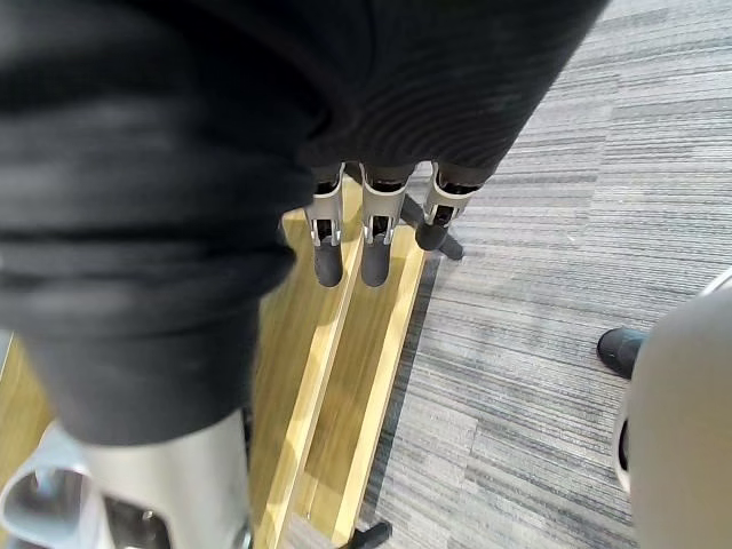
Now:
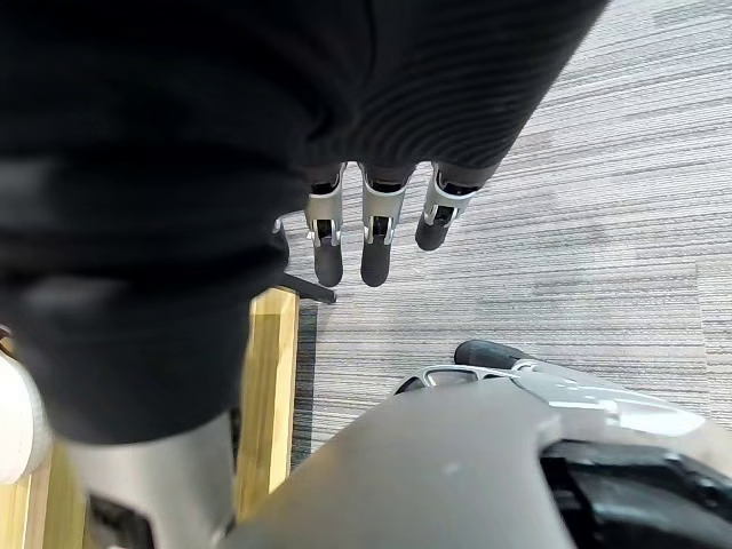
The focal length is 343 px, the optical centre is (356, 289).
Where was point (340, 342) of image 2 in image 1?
[457, 302]
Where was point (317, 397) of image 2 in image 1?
[420, 352]
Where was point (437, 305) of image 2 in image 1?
[588, 282]
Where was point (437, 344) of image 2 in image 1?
[577, 325]
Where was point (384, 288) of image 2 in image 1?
[524, 252]
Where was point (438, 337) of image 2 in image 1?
[579, 318]
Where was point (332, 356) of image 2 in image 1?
[445, 314]
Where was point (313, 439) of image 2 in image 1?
[409, 392]
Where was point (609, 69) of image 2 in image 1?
out of view
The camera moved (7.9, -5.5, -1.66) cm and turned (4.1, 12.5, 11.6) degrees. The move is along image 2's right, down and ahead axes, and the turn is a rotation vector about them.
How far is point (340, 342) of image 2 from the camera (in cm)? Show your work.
Match in image 1: (457, 302)
Lens distortion: small
With the camera's turn undone = (457, 302) rotated by (-4.1, -12.5, -11.6) degrees = (383, 313)
Parallax in x = 383 - 340 = 43 px
Pixels from centre = 383 - 356 = 27 px
Depth = (focal length * move right - pixels from centre * move ahead) / parallax = (343 * 7.9 - 27 * (-1.66)) / 43 = (2709.7 - (-44.82)) / 43 = 2754.52 / 43 = 64.1 cm
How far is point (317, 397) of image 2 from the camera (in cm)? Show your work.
Match in image 1: (420, 352)
Lens distortion: small
With the camera's turn undone = (420, 352) rotated by (-4.1, -12.5, -11.6) degrees = (359, 369)
Parallax in x = 359 - 317 = 42 px
Pixels from centre = 359 - 356 = 3 px
Depth = (focal length * move right - pixels from centre * move ahead) / parallax = (343 * 7.9 - 3 * (-1.66)) / 42 = (2709.7 - (-4.98)) / 42 = 2714.68 / 42 = 64.6 cm
